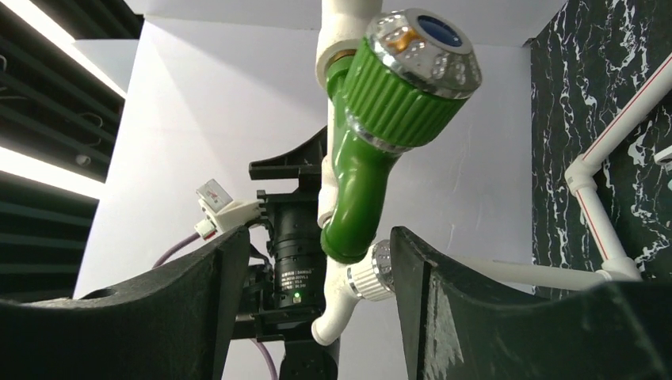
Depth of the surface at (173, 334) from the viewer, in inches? 3.1 in
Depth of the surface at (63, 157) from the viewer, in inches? 83.0 in
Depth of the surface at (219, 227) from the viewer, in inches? 14.5 in
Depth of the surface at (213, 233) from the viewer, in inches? 15.0 in
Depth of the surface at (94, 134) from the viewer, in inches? 90.3 in
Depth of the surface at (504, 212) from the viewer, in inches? 29.5 in
